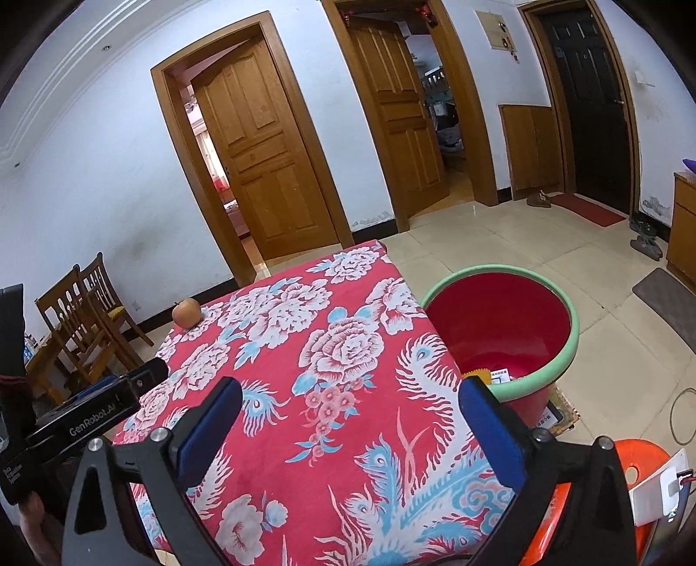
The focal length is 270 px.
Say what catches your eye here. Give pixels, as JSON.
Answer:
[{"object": "orange stool", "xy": [640, 462]}]

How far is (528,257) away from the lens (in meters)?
1.25

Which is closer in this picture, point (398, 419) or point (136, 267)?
point (398, 419)

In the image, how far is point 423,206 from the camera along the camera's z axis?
230.9 centimetres

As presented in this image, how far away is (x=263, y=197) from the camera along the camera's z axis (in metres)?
2.07

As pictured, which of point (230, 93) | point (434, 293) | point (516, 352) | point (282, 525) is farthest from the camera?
point (230, 93)

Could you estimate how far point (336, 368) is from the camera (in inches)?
12.12

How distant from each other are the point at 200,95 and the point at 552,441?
2716mm

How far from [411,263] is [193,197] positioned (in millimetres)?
1605

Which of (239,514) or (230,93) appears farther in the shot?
(230,93)

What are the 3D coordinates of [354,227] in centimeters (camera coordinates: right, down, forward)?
(4.0, -56.8, 195.2)

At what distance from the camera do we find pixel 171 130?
1.29 meters

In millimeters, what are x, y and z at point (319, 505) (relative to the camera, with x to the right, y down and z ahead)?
(-24, 171, 177)

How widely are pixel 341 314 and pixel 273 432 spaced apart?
19.8 centimetres

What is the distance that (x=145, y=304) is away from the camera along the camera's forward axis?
1.96 m

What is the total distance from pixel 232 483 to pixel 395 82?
2.62 metres

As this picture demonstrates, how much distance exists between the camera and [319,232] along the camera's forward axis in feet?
7.10

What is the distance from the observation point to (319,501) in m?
0.18
